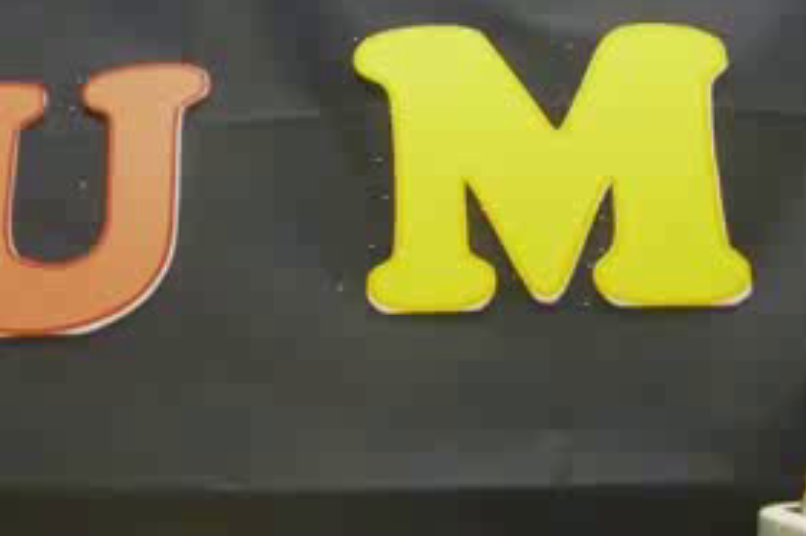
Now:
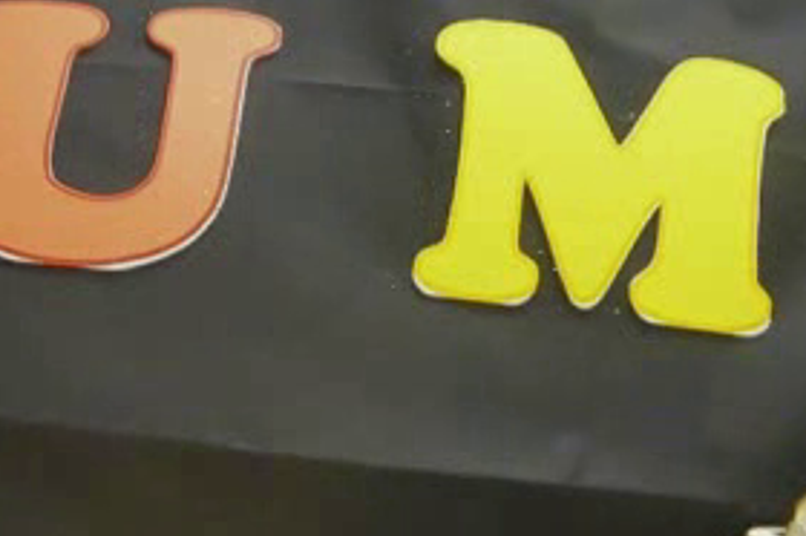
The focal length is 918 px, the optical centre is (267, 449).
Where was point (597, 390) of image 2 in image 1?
[579, 384]
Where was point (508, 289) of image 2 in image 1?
[467, 295]
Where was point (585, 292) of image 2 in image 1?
[547, 285]
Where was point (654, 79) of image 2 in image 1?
[583, 56]
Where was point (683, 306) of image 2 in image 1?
[653, 285]
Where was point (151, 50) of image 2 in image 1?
[88, 115]
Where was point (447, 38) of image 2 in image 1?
[364, 53]
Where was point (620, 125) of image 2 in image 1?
[554, 109]
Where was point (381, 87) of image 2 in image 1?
[312, 114]
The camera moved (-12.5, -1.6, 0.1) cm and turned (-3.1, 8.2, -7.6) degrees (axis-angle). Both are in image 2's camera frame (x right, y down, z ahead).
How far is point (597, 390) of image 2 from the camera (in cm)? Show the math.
Match in image 1: (579, 384)
Lens distortion: too large to triangulate
Depth ~ 76.2 cm
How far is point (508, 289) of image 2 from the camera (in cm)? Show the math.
Match in image 1: (467, 295)
Lens distortion: too large to triangulate
Depth ~ 76.3 cm
